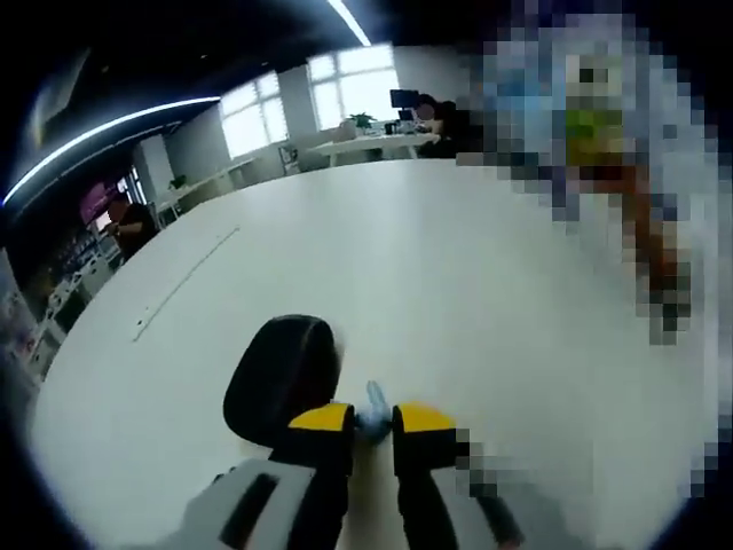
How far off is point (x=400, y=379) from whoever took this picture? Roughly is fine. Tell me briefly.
Roughly 14 cm.

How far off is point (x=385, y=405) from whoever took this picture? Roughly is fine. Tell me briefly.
Roughly 12 cm.

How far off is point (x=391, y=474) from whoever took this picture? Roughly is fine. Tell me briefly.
Roughly 9 cm.

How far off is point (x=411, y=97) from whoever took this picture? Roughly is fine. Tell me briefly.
Roughly 305 cm.

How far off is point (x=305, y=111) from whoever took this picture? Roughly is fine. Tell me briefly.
Roughly 361 cm.

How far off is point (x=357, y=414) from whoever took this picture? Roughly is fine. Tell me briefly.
Roughly 11 cm.

